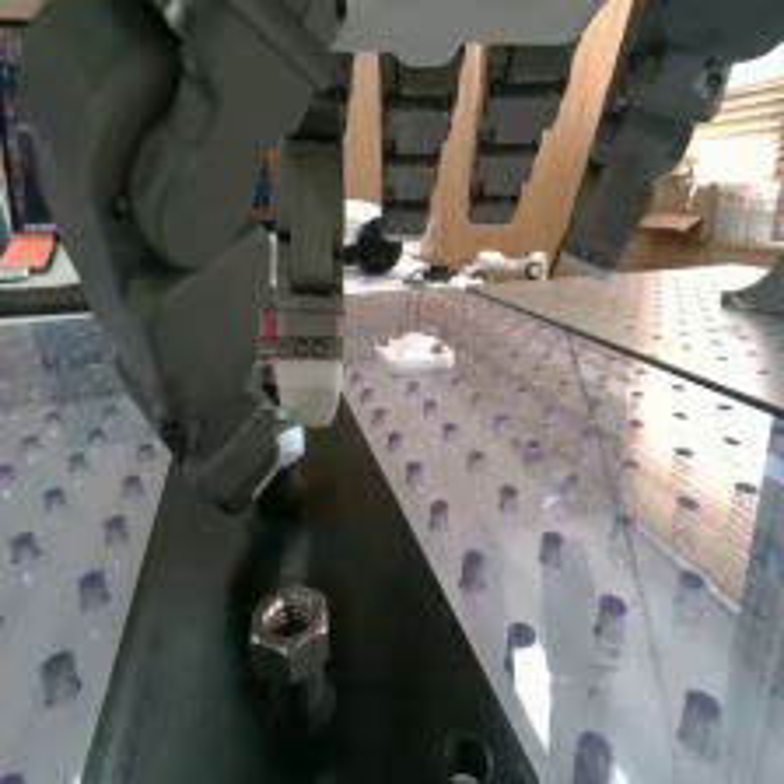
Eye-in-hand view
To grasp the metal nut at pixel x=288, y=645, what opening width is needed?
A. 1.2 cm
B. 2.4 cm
A. 1.2 cm
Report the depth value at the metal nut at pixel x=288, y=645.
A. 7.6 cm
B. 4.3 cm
A. 7.6 cm
